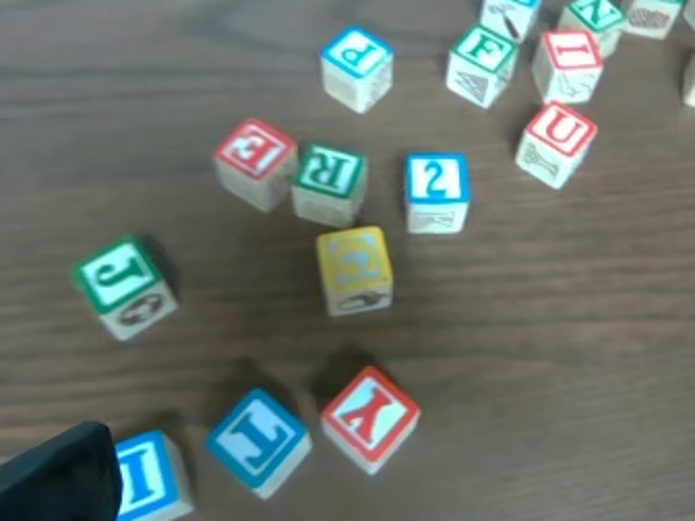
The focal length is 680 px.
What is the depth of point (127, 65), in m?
0.392
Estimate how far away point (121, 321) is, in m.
0.299
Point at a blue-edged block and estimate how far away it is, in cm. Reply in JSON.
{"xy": [257, 443], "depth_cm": 26.8}
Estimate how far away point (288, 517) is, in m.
0.282
